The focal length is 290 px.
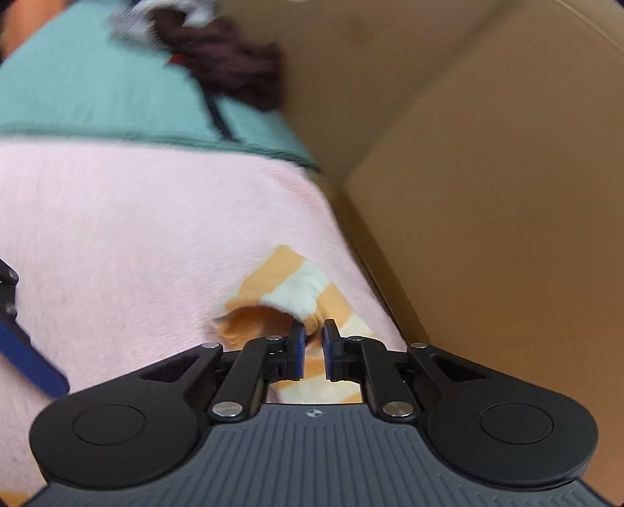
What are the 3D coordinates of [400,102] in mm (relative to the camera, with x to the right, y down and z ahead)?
(86, -157, 253)

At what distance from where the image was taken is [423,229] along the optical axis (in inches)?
9.34

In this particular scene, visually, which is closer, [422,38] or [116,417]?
[116,417]

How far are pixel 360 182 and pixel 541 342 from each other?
0.743ft

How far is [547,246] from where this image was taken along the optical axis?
155mm

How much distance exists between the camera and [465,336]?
0.205m

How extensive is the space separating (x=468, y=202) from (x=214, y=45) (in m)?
0.411

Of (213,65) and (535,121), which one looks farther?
(213,65)

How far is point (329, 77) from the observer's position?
0.327 metres

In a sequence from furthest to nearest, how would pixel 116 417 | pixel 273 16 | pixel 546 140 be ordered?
pixel 273 16, pixel 546 140, pixel 116 417

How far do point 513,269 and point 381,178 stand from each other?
15.1 cm

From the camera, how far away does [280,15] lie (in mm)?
410

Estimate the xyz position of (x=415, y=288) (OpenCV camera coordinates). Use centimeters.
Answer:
(8.8, 2.6, 24.5)

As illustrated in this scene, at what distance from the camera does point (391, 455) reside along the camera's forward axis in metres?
0.044

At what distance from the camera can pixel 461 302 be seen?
20.9 centimetres

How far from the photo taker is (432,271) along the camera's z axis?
0.231 m

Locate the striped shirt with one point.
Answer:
(296, 289)

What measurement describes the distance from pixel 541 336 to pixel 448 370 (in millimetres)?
149
